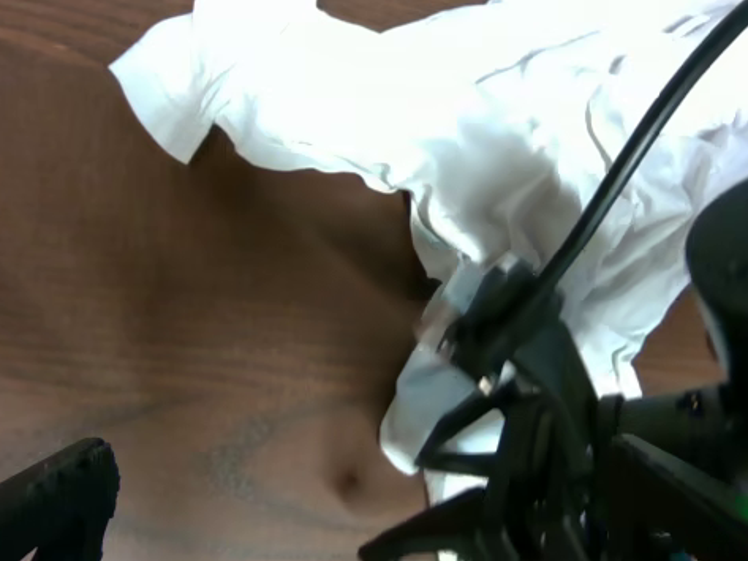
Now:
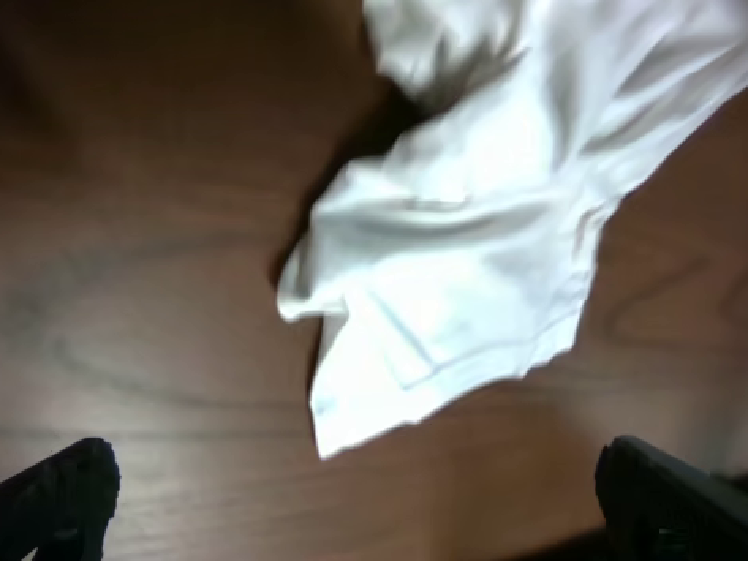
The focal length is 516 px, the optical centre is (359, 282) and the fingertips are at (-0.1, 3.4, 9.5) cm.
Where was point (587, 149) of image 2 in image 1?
[593, 299]
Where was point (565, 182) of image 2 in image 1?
[584, 326]
